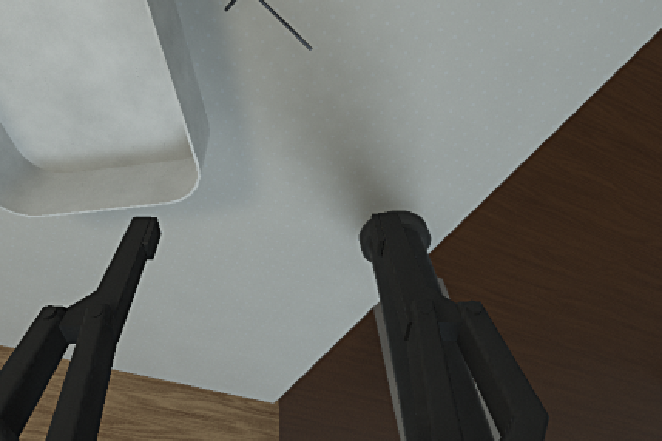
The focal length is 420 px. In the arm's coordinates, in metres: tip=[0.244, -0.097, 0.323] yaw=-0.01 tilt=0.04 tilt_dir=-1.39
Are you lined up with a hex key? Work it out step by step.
Hex key: pixel (270, 10)
Spot straight below the gripper: (271, 12)
Error right in the picture ≈ 0.000 m
Error up in the picture ≈ 0.003 m
Picture right, in the arm's axes = (cos(yaw), sin(yaw)) = (cos(-0.01), sin(-0.01)) = (1.000, -0.010)
Picture up, in the arm's axes = (-sin(yaw), cos(yaw)) = (0.010, 1.000)
Move = error right · picture right + error up · picture up = 0.000 · (1.000, -0.010) + 0.003 · (0.010, 1.000) = (0.000, 0.003) m
Goal = tip + move = (0.244, -0.097) + (0.000, 0.003) = (0.244, -0.094) m
Length of the move = √(0.000² + 0.003²) = 0.003 m
Lined up (within 0.02 m)? 0.003 < 0.02, so yes
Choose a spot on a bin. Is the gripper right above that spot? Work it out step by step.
Bin: pixel (23, 2)
Spot straight below the gripper: (271, 12)
Error right in the picture ≈ -0.219 m
Error up in the picture ≈ 0.016 m
Picture right, in the arm's axes = (cos(yaw), sin(yaw)) = (cos(-0.01), sin(-0.01)) = (1.000, -0.010)
Picture up, in the arm's axes = (-sin(yaw), cos(yaw)) = (0.010, 1.000)
Move = error right · picture right + error up · picture up = -0.219 · (1.000, -0.010) + 0.016 · (0.010, 1.000) = (-0.219, 0.018) m
Goal = tip + move = (0.244, -0.097) + (-0.219, 0.018) = (0.025, -0.079) m
Length of the move = √((-0.219)² + 0.018²) = 0.220 m
Lined up (within 0.02 m)? 0.220 ≥ 0.02, so no
